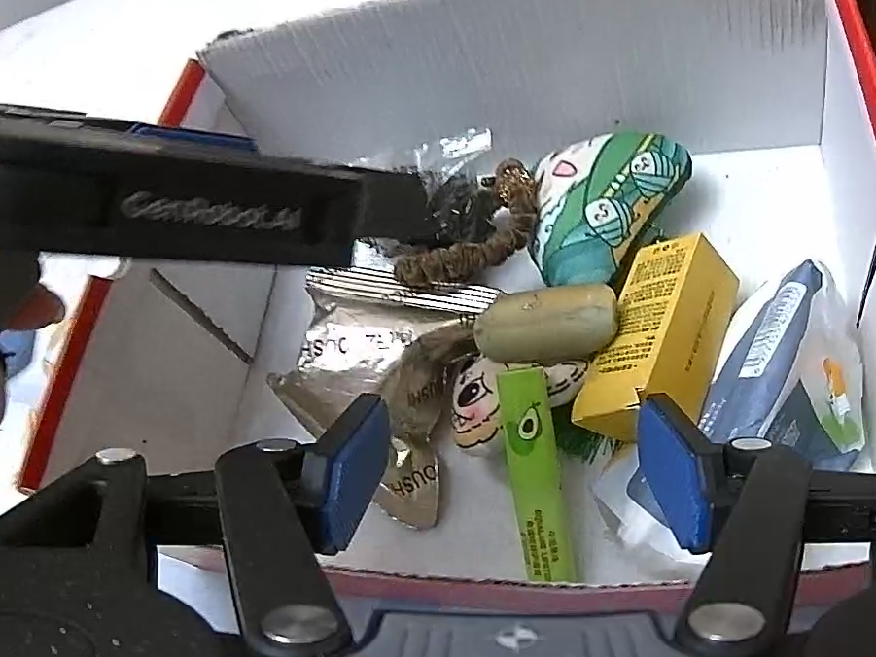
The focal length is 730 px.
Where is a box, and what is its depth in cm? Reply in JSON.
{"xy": [680, 287], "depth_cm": 24.6}
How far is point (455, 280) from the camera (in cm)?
28.7
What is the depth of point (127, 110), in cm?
50.5
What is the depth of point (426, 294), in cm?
28.5
